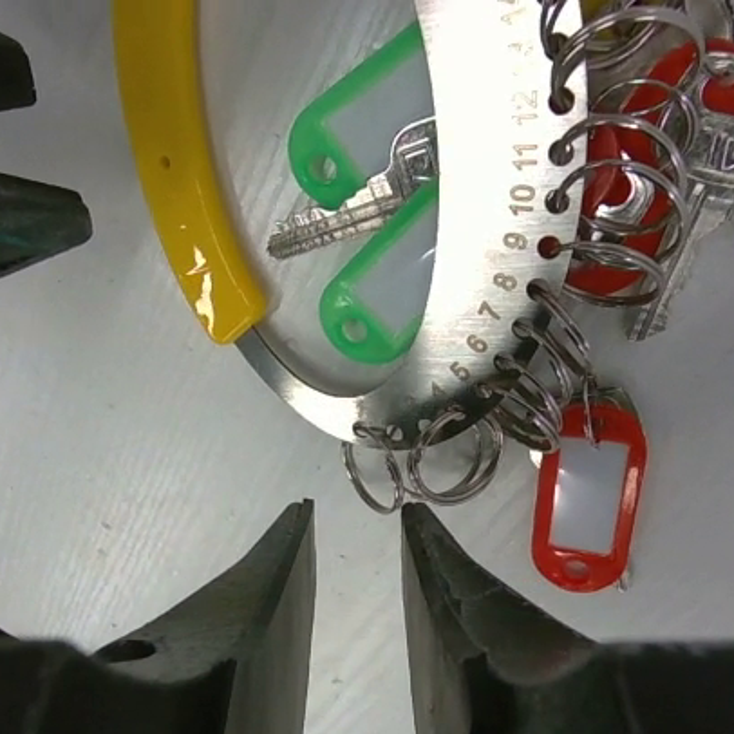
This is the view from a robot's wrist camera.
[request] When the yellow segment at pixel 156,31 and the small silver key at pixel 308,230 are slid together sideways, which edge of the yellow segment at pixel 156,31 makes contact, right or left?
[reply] right
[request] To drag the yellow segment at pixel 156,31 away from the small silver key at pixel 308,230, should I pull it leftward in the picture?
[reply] yes
